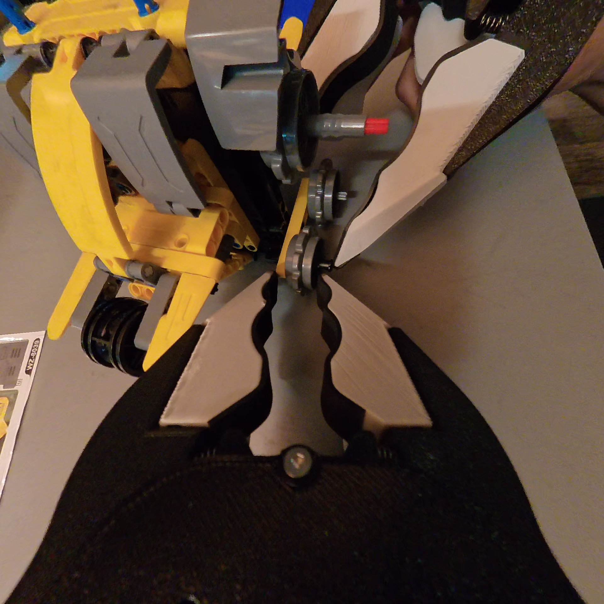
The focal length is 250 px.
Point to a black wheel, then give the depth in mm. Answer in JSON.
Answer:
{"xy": [301, 114], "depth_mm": 89}

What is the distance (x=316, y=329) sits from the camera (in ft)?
0.52

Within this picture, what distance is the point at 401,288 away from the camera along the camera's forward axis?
158 mm

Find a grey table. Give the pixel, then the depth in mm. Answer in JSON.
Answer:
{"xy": [474, 360], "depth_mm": 138}

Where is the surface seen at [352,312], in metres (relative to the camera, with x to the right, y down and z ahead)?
(0.021, 0.004, 0.102)

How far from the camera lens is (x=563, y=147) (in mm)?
978

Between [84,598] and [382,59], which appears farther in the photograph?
[382,59]

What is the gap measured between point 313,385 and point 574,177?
136.6 cm

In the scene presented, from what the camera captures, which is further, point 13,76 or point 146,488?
point 13,76

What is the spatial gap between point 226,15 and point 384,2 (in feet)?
0.28

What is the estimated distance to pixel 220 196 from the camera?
97mm

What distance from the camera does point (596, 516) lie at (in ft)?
0.36

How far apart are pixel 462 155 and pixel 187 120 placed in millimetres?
101

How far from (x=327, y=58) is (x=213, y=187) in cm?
8.4

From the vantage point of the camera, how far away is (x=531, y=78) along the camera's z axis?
0.282ft

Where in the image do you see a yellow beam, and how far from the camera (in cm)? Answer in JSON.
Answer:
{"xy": [295, 212], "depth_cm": 14.8}

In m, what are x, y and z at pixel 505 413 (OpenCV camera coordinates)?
(0.103, 0.056, 0.128)

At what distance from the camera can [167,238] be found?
0.10 meters

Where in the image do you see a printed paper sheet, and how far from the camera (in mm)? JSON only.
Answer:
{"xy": [13, 375], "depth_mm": 183}

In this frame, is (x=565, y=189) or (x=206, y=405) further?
(x=565, y=189)

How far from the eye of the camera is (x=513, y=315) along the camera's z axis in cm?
14.2
